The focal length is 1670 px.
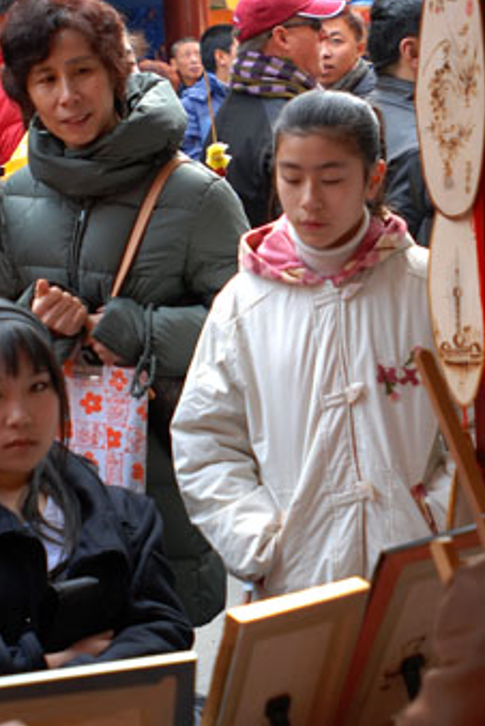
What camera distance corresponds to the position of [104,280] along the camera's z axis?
9.11ft

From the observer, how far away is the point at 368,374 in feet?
8.28

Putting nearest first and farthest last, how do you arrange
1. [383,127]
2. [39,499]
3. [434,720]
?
[434,720] → [39,499] → [383,127]

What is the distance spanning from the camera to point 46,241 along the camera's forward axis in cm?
278

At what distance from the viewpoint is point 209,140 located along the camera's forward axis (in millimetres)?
6249

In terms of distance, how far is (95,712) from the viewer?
1.65 meters

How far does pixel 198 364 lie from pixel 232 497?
0.78 ft

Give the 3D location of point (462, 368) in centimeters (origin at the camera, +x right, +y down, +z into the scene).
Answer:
(34, 1, 255)

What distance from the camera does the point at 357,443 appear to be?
8.22ft

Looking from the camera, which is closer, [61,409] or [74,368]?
[61,409]

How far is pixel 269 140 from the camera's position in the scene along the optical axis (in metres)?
4.37

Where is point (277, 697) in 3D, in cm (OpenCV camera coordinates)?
(4, 34, 173)

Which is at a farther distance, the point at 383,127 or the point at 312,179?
the point at 383,127

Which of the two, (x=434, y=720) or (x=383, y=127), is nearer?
(x=434, y=720)

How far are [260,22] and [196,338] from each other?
5.40 feet

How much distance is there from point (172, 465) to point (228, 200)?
46 cm

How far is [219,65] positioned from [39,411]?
6410mm

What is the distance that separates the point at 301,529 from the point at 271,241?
461mm

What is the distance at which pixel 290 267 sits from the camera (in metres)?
2.60

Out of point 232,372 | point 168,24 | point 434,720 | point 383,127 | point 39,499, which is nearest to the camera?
point 434,720

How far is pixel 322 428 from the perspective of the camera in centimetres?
252

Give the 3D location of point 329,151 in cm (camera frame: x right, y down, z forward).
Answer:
(13, -32, 252)

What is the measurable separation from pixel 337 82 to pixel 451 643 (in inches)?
129
